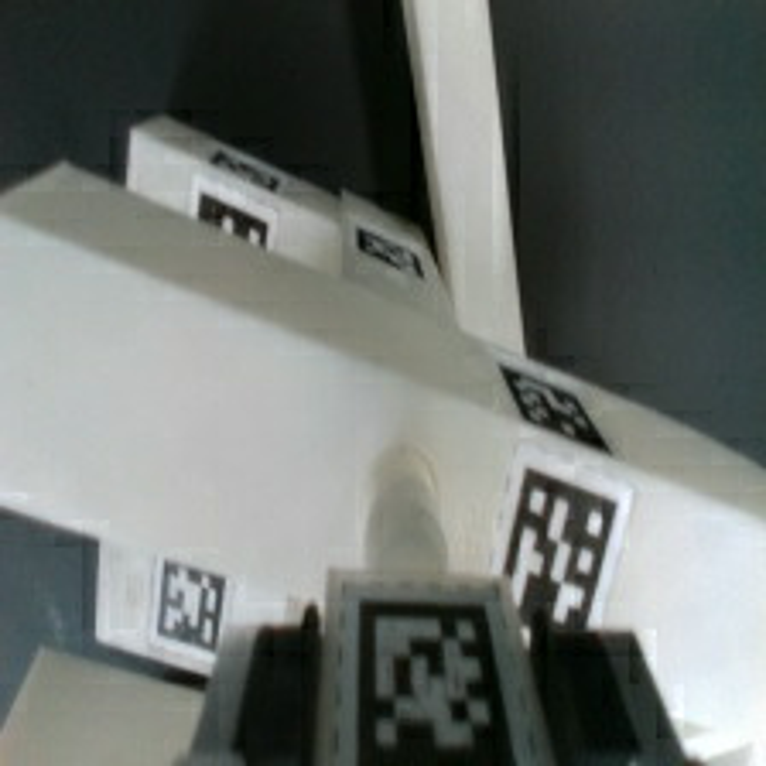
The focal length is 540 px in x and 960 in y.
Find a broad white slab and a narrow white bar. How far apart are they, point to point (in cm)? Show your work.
Broad white slab: at (241, 377), depth: about 9.4 cm
Narrow white bar: at (463, 155), depth: about 15.9 cm
Difference in the image plane: about 6.0 cm
Depth difference = 15.9 - 9.4 = 6.5 cm
Total distance = sqrt(difference in the image plane^2 + depth difference^2) = sqrt(6.0^2 + 6.5^2) = 8.8 cm
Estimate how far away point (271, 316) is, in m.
0.096
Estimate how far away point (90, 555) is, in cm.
20.5
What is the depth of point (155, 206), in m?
0.114
